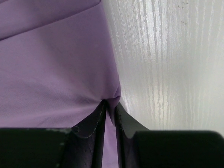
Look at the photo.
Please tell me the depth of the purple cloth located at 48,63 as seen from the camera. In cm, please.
11.9

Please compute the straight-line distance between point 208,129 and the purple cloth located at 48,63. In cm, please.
21.1

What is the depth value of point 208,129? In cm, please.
19.5

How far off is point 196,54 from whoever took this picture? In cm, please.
12.8

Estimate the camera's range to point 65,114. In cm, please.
15.1

